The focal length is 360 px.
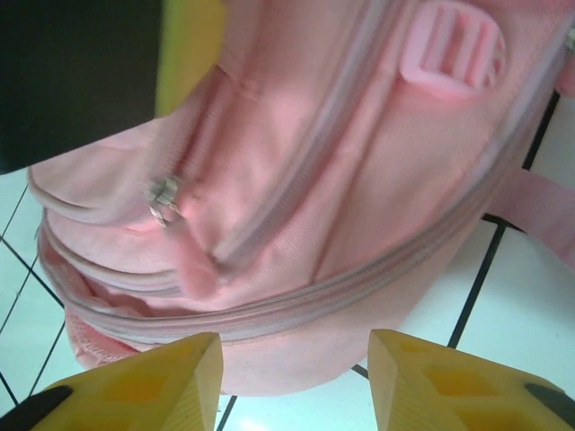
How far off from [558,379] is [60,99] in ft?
0.66

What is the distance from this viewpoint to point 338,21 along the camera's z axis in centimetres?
12.8

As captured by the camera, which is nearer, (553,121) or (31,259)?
(553,121)

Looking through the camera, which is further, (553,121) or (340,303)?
(553,121)

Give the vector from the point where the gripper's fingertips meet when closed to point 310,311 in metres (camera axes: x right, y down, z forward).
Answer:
(0.007, 0.000, 0.042)

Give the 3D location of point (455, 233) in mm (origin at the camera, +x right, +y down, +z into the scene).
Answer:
(64, 6, 134)

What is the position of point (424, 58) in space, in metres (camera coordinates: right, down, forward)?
(0.048, -0.056, 0.124)

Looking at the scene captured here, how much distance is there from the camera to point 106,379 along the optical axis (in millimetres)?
68

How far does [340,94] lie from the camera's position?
12.5cm

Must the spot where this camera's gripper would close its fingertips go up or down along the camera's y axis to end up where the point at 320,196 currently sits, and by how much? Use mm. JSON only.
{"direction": "up", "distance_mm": 43}

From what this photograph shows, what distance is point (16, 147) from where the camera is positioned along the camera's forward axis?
6.9 cm

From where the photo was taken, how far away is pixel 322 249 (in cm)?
13.1

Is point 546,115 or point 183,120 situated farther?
point 546,115

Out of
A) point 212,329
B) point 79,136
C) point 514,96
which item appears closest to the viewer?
point 79,136

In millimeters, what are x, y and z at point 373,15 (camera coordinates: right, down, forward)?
(30, -71, 123)

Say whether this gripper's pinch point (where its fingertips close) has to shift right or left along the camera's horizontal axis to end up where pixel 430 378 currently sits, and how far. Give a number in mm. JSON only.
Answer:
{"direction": "right", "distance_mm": 26}

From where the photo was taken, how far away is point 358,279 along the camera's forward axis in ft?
0.43

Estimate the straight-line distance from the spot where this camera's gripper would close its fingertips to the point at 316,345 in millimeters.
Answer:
54

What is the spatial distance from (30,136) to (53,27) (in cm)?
2.1

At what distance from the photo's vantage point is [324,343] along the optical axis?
0.14 m

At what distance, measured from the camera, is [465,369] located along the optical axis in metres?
0.07

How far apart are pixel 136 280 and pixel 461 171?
0.14 meters

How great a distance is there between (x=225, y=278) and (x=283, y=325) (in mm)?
29

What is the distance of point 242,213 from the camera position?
132 mm

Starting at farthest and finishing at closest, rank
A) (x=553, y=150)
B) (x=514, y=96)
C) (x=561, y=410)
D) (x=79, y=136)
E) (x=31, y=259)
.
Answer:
(x=31, y=259), (x=553, y=150), (x=514, y=96), (x=79, y=136), (x=561, y=410)

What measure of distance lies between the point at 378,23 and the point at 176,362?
124 millimetres

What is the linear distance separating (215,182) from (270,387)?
94mm
